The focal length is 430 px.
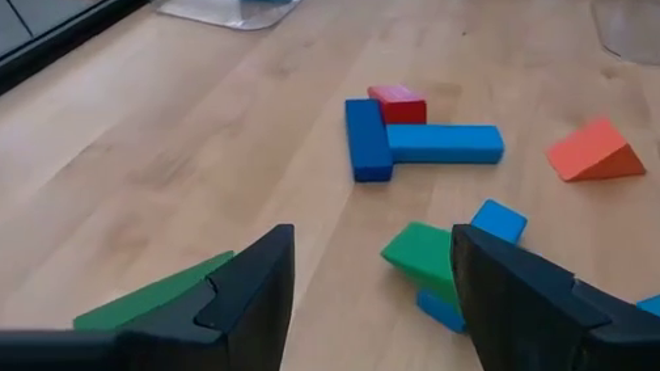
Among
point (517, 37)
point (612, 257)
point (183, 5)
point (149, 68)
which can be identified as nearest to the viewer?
point (612, 257)

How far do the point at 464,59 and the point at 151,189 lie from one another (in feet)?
0.93

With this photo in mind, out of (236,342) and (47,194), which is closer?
(236,342)

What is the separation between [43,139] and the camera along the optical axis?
30.3 cm

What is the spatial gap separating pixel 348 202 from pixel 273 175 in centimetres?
5.4

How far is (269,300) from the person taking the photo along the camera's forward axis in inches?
3.13

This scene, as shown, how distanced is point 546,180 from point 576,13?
0.895ft

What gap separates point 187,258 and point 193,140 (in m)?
0.10

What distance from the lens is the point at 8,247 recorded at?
0.24 meters

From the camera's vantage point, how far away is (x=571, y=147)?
0.28 metres

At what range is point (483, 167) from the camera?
0.926ft

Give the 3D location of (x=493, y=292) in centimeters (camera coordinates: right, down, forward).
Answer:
(3.2, 2.1, 8.3)

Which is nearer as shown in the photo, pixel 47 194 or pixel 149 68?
pixel 47 194

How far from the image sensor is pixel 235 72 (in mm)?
363

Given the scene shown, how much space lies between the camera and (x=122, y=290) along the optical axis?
0.22 m

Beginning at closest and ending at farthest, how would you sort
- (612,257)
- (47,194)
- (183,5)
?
1. (612,257)
2. (47,194)
3. (183,5)

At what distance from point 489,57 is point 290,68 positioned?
180 millimetres

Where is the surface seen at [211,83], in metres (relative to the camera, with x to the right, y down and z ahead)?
(-0.099, -0.085, 0.352)

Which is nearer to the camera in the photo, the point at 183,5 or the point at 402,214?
the point at 402,214

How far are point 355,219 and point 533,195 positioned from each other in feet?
0.37

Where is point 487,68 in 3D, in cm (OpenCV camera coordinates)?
(13.8, -10.2, 36.7)

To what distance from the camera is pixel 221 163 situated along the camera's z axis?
0.940ft

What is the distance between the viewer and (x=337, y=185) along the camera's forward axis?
0.27 m
